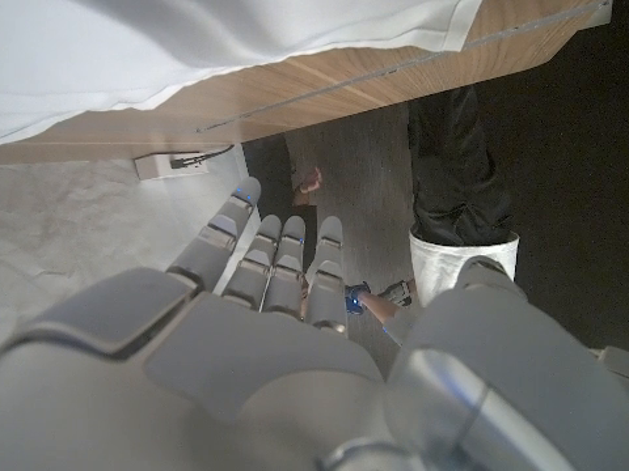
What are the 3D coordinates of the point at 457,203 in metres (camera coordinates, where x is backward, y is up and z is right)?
(-0.826, 0.081, 0.394)

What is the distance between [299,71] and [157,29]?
0.443 ft

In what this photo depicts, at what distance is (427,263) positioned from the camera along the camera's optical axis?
0.954m

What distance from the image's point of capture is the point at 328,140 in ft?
5.915

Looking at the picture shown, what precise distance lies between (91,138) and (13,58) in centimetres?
26.3

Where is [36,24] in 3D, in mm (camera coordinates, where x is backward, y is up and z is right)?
(-126, 86, -123)

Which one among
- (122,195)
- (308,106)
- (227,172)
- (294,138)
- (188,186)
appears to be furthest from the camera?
(294,138)

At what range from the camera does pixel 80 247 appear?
0.488m

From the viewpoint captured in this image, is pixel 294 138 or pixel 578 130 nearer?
pixel 578 130

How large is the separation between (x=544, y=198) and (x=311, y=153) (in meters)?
1.240

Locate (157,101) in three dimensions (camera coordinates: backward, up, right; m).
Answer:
(-0.234, 0.100, -0.127)

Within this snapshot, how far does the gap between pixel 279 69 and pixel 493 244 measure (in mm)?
824

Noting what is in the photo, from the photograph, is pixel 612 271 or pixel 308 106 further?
pixel 612 271

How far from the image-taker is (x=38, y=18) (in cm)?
12.4

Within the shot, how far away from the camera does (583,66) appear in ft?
4.274

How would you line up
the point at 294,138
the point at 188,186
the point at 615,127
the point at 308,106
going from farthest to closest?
1. the point at 294,138
2. the point at 615,127
3. the point at 188,186
4. the point at 308,106

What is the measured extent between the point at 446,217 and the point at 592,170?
102.0 centimetres

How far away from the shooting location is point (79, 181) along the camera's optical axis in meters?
0.520

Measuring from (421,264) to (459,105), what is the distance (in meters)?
0.456

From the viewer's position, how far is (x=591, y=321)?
59.06 inches

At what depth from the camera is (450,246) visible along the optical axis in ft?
2.939

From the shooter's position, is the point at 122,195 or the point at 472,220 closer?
the point at 122,195

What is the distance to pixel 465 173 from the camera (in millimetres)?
785
